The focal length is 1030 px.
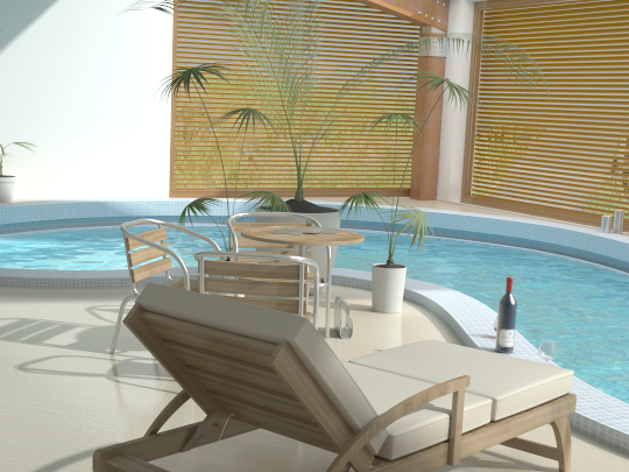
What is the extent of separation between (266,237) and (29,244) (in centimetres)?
660

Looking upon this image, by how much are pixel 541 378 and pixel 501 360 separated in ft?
0.82

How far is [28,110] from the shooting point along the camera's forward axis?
13.5m

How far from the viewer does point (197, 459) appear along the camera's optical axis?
4.18 meters

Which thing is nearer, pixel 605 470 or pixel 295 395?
pixel 295 395

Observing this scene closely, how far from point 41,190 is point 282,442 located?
999 cm

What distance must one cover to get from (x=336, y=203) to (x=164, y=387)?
924cm

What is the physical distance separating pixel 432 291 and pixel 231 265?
3.08 m

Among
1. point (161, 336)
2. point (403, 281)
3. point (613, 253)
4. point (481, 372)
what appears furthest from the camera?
point (613, 253)

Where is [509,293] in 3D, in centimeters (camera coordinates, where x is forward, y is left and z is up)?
(594, -111, -33)

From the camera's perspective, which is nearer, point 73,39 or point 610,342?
point 610,342

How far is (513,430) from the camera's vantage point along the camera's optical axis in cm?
387

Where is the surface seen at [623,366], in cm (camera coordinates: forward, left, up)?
(720, -213, -90)

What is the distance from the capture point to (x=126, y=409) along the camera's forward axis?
480cm

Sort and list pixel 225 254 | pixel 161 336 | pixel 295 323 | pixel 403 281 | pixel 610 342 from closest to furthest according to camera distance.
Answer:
1. pixel 295 323
2. pixel 161 336
3. pixel 225 254
4. pixel 403 281
5. pixel 610 342

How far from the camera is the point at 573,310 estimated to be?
913 cm

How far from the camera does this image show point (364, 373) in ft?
13.1

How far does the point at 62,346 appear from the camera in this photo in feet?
19.5

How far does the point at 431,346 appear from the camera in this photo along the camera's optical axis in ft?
14.7

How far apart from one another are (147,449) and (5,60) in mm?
10841

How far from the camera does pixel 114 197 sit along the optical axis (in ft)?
46.5

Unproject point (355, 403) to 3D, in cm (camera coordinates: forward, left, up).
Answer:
(311, -12, -51)

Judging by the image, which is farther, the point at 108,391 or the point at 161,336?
the point at 108,391
